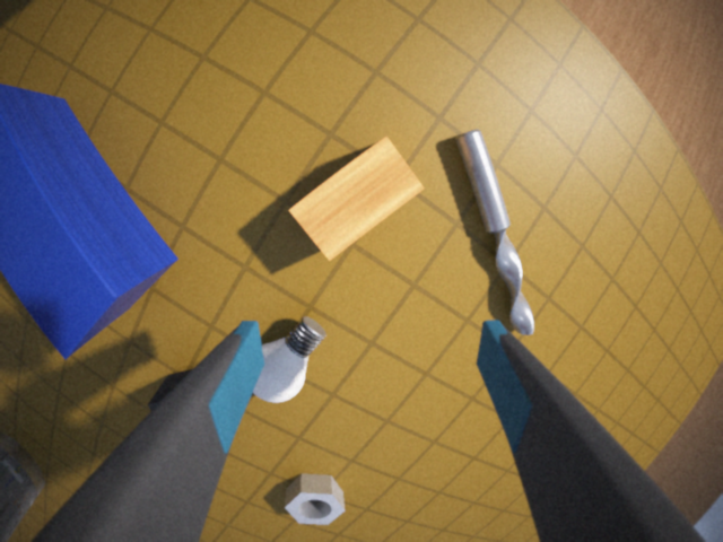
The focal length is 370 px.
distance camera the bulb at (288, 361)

The distance from the camera to the bulb at (288, 361) is 15.6 cm.

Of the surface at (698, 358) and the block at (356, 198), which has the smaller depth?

From the camera's viewpoint, the closer of the surface at (698, 358) and the block at (356, 198) is the block at (356, 198).

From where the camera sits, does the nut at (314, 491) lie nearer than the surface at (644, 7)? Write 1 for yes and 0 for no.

1

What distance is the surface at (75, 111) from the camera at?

Relative to the camera, the surface at (75, 111) sits at a depth of 13.6 cm.

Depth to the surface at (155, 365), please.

The camera is separated from the surface at (155, 365) by 17.4 cm.

